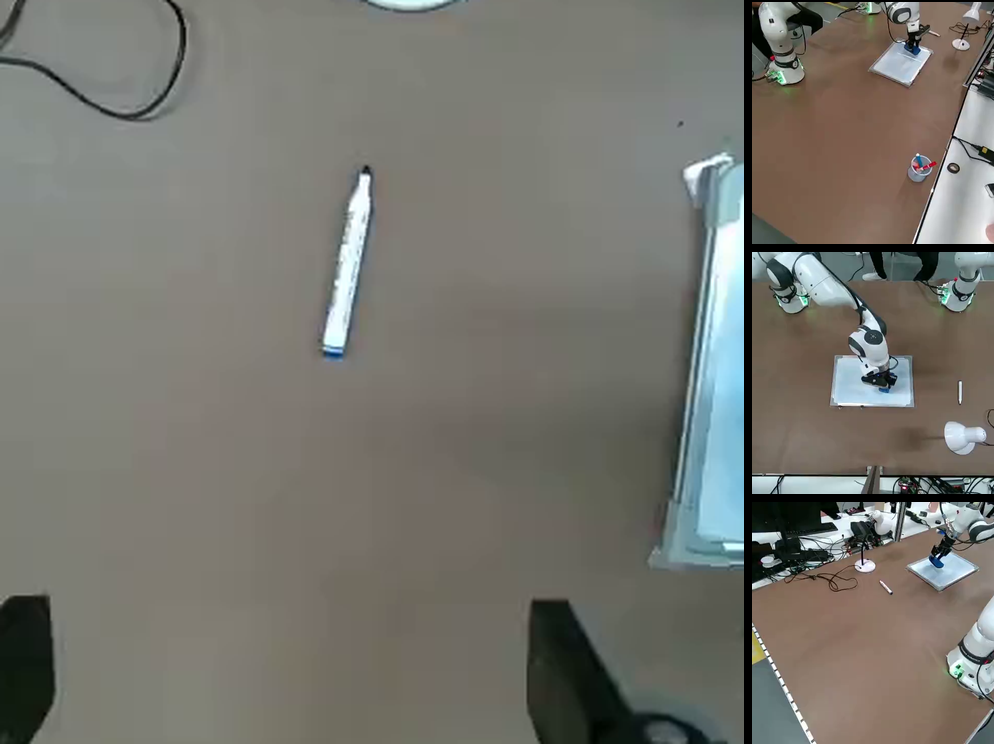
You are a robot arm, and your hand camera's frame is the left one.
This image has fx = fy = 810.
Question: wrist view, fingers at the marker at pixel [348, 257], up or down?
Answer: It has to go up to point at the marker at pixel [348, 257].

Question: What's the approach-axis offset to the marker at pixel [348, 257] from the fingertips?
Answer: 428 mm ahead.

